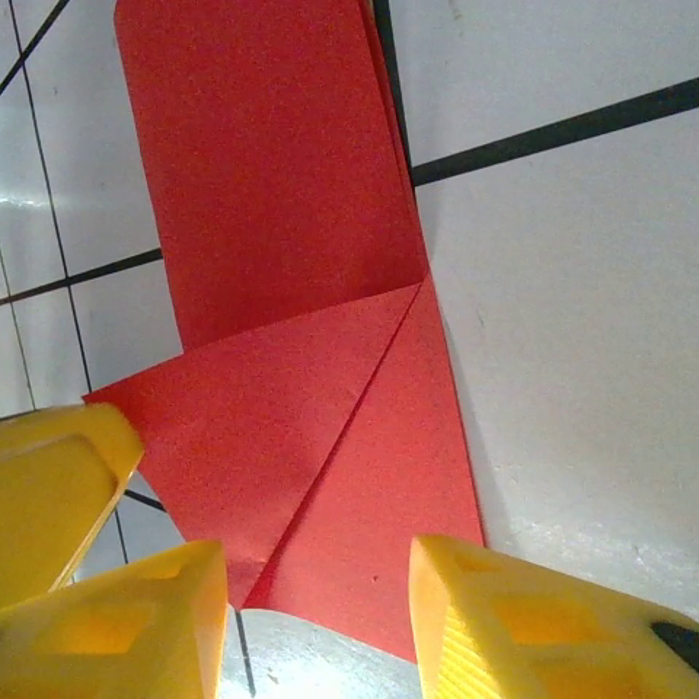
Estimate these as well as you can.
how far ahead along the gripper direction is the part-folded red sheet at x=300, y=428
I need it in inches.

Something like 2.4 inches.

